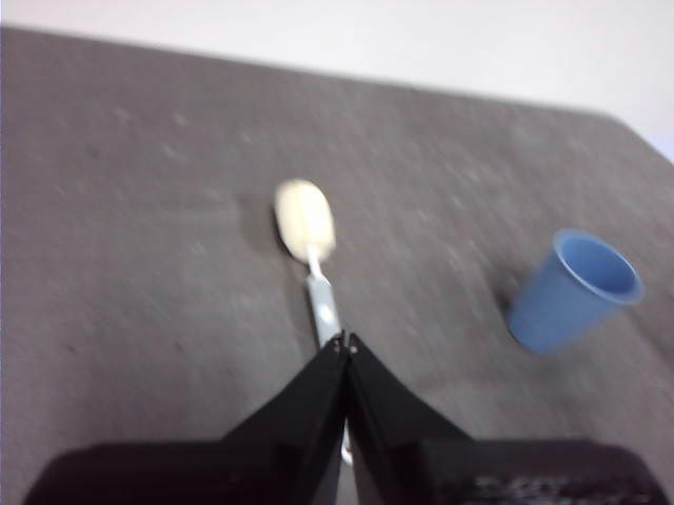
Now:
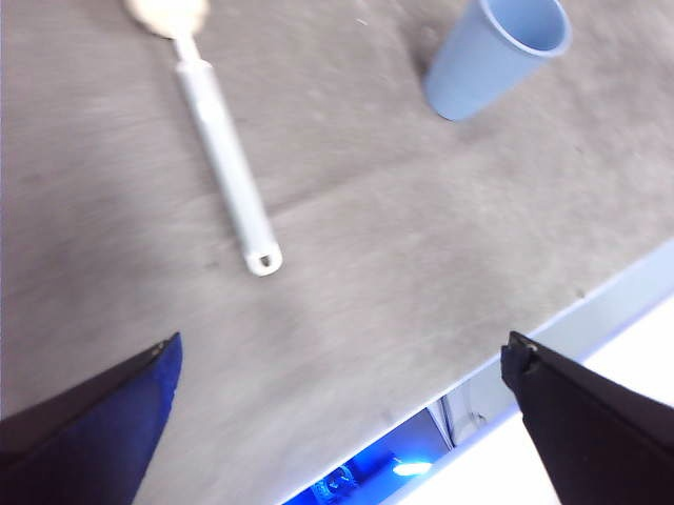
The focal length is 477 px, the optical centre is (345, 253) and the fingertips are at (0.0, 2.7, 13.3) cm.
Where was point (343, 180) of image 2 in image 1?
[430, 387]
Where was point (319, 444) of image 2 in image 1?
out of view
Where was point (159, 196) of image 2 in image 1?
[274, 375]
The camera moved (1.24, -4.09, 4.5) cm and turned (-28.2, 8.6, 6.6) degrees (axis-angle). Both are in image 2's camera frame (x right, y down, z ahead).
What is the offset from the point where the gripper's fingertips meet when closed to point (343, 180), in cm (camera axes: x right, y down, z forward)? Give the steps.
Same point in image 1: (430, 387)
Lens distortion: small
Without the rotation = (430, 387) rotated by (28.2, -8.6, -6.6) degrees = (357, 141)
Shift in y = 141 - 180 = -39 px
Pixels from centre = 141 - 253 = -112 px
Depth = (focal length × move down - pixels from centre × move ahead) / shift = (477 × (-4.09) - (-112) × 4.5) / (-39) = (-1950.93 - (-504)) / (-39) = -1446.93 / (-39) = 37.1 cm
Right of the camera = (x - centre x) × depth / focal length = (343 - 345) × 37.1 / 477 = -0.2 cm
Down from the camera = (y - centre y) × depth / focal length = (180 - 253) × 37.1 / 477 = -5.7 cm
Offset = (right, down, depth) - fingertips = (-0.2, -5.7, 37.1) - (0.0, 2.7, 13.3) = (-0.2, -8.4, 23.8) cm
Between the fingers? no
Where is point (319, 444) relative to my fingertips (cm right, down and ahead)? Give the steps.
Same point in image 1: out of view, so can't triangulate
Depth by eye ≈ 30.6 cm
Right of the camera = (x - centre x) × depth / focal length = (319 - 345) × 30.6 / 477 = -1.7 cm
Down from the camera = (y - centre y) × depth / focal length = (444 - 253) × 30.6 / 477 = 12.3 cm
Offset = (right, down, depth) - fingertips = (-1.7, 12.3, 30.6) - (0.0, 2.7, 13.3) = (-1.7, 9.6, 17.3) cm
Between the fingers? no
